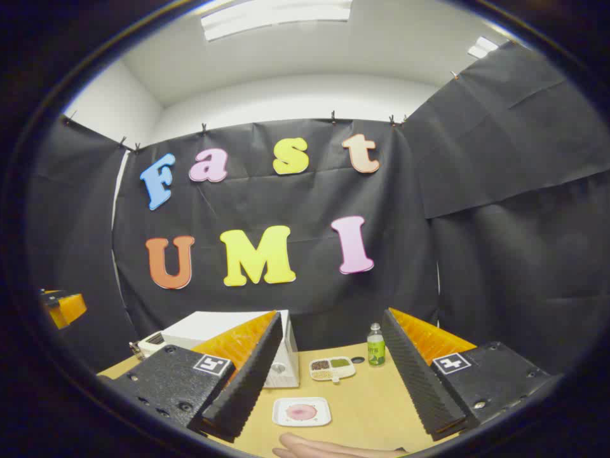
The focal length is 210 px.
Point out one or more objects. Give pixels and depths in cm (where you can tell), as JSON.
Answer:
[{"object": "square white plate", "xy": [302, 411]}, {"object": "glossy green bottle", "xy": [376, 346], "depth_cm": 54.2}]

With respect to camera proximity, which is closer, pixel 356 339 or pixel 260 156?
pixel 356 339

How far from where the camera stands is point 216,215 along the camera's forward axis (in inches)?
37.68

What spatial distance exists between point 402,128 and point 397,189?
1.700ft

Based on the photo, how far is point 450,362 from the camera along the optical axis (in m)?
0.053

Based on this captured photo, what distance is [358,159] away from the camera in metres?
1.029

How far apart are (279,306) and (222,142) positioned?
1.047 m

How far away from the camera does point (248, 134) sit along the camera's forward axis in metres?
1.022

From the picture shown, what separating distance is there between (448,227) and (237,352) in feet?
3.348

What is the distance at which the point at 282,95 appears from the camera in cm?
145.7

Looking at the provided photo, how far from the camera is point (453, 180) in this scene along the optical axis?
72.9 centimetres

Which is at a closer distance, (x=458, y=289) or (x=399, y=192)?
(x=458, y=289)

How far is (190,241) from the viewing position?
91.6 cm

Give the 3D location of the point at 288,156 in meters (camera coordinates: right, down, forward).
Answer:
(-0.093, -0.441, 1.026)

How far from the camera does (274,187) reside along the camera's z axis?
3.290 ft

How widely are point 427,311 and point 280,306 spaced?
2.639 ft

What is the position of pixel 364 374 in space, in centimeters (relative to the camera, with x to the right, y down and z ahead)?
(18.8, 57.0, 50.7)

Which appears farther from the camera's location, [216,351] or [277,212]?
[277,212]
